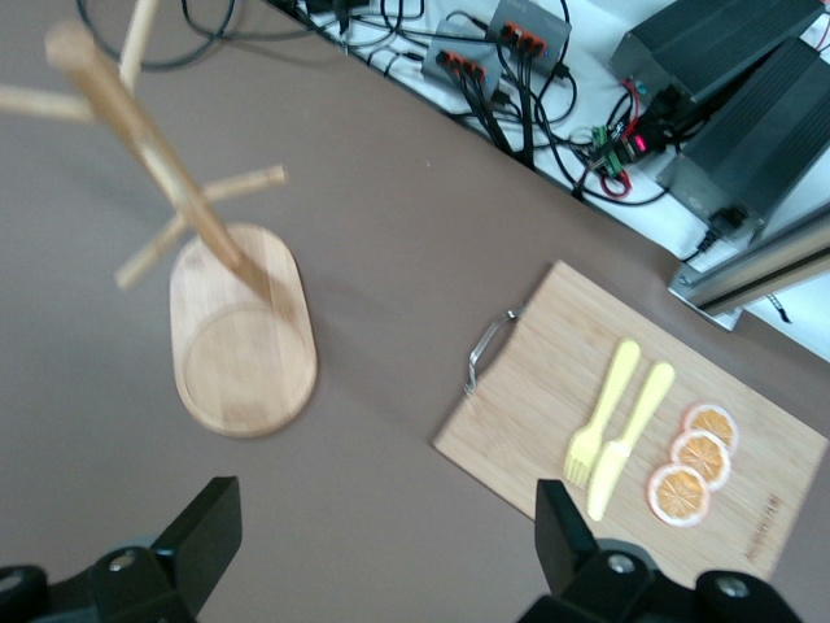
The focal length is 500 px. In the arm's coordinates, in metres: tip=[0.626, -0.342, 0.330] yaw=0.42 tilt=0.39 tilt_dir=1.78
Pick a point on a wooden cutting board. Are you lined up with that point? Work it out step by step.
Wooden cutting board: pixel (509, 431)
Spot straight below the gripper: (382, 480)
Offset right in the picture ≈ 0.123 m
Offset up in the picture ≈ 0.043 m
Picture right, in the arm's axes = (cos(yaw), sin(yaw)) = (cos(0.42), sin(0.42)) = (0.913, 0.408)
Picture up, in the arm's axes = (-sin(yaw), cos(yaw)) = (-0.408, 0.913)
Move = offset right * picture right + offset up * picture up = 0.123 * (0.913, 0.408) + 0.043 * (-0.408, 0.913) = (0.095, 0.089) m
Goal = tip + move = (0.626, -0.342) + (0.095, 0.089) = (0.721, -0.253) m
Length of the move = sqrt(0.095^2 + 0.089^2) = 0.130 m
Lined up (within 0.02 m)? 0.130 >= 0.02, so no
